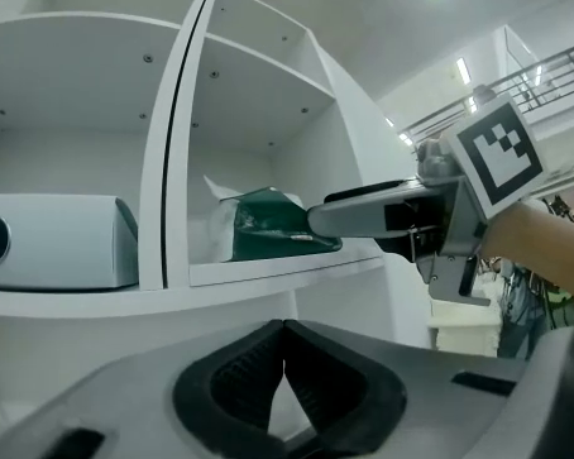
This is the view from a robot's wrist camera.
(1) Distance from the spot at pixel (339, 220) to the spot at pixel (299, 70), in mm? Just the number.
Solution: 482
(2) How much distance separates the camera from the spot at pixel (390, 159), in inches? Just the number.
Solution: 43.9
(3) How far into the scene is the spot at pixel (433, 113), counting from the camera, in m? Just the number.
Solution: 2.773
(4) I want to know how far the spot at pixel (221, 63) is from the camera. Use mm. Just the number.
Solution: 221
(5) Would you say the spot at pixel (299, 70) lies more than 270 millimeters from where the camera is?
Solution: yep
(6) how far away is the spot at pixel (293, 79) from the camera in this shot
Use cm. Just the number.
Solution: 27.2
